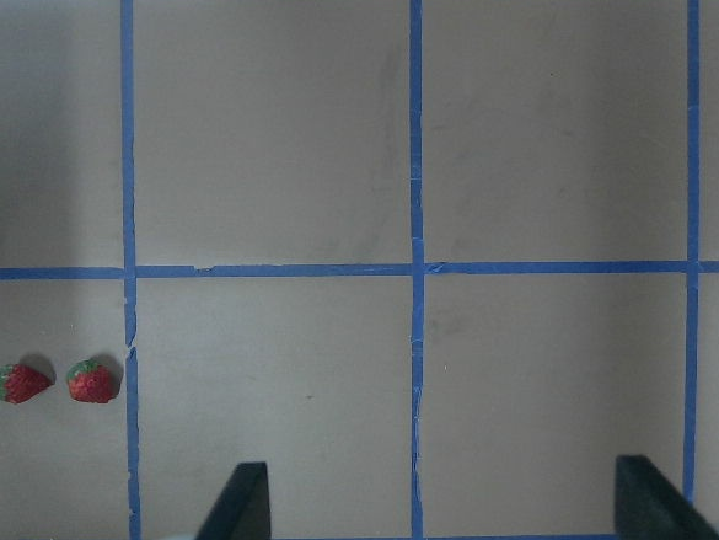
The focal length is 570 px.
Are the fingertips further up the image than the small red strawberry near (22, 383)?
No.
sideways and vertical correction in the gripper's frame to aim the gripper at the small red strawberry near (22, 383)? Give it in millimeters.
Left 318 mm and down 67 mm.
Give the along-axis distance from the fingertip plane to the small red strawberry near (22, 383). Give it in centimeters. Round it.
Roughly 29 cm.
